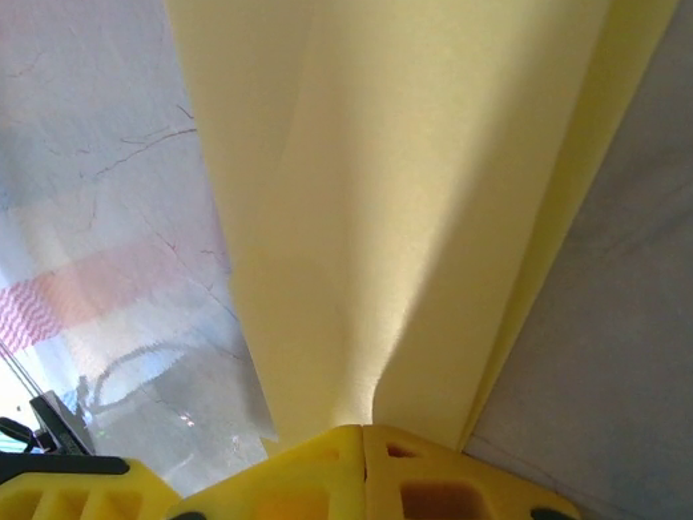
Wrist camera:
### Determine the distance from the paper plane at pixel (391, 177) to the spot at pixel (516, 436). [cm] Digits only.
3.8

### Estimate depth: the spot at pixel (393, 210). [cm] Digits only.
6.8

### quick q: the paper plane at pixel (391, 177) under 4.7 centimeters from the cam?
no

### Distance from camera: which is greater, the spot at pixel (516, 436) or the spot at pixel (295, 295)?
spot at pixel (295, 295)

